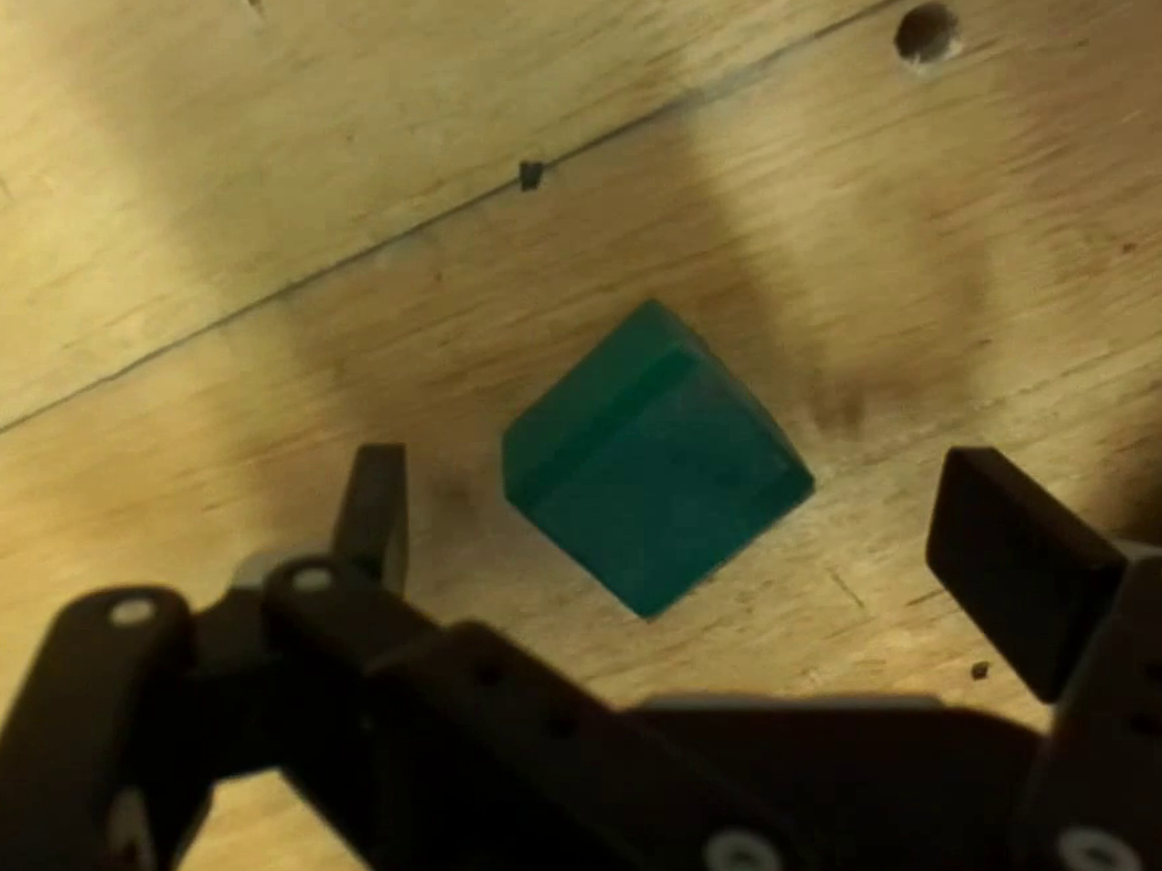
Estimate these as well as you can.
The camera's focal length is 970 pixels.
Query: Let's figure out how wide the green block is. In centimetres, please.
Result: It measures about 4.0 centimetres.
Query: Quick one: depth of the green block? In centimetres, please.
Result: 15.5 centimetres or so.
